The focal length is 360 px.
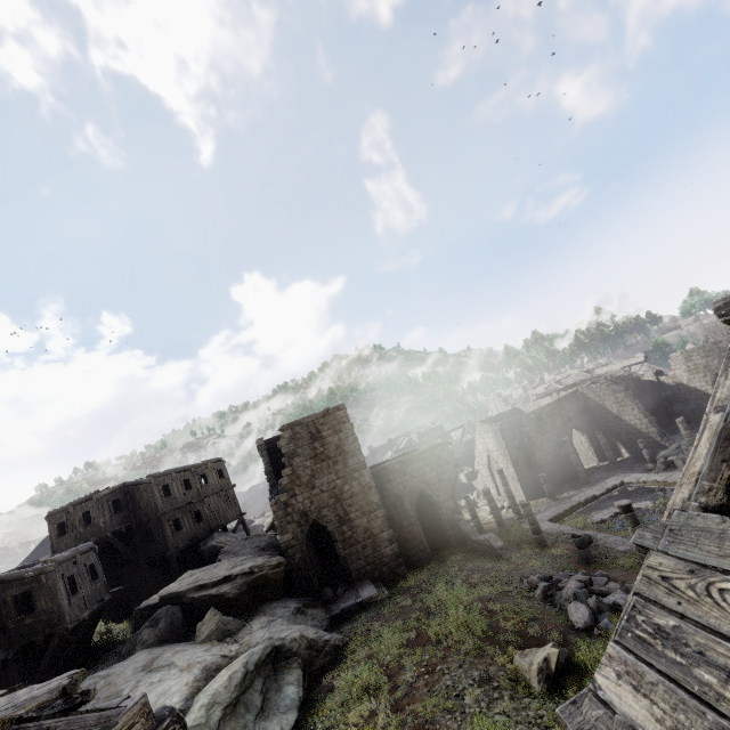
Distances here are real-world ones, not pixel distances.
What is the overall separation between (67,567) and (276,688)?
13.2 metres

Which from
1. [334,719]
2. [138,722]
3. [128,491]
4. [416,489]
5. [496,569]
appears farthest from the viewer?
[128,491]

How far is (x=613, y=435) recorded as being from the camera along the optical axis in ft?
111

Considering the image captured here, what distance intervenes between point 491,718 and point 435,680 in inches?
114

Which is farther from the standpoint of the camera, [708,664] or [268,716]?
[268,716]

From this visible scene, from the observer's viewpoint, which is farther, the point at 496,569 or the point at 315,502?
the point at 315,502

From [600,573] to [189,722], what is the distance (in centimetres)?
1526

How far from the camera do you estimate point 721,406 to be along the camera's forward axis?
4004 mm

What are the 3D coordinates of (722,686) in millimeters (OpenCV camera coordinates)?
(2415, 2168, 2465)

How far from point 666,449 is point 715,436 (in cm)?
3212

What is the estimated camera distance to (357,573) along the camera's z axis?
20500mm

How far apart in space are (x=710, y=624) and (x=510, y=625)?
12.2m

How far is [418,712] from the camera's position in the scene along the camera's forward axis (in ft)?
30.8

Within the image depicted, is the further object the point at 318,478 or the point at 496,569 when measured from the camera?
the point at 318,478

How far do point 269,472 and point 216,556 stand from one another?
868 cm

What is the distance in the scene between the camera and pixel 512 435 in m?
32.4

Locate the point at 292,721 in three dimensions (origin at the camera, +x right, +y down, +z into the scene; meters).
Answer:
(-2.10, 10.35, 10.59)

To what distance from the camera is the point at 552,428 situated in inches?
1342

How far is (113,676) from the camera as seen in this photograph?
13500 millimetres

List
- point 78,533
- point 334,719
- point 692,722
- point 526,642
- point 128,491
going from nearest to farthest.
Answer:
point 692,722, point 334,719, point 526,642, point 78,533, point 128,491

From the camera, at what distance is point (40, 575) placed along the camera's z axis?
16.7m

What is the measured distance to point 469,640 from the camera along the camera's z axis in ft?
37.9

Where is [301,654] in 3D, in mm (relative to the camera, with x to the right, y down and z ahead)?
(-2411, 11010, 13898)
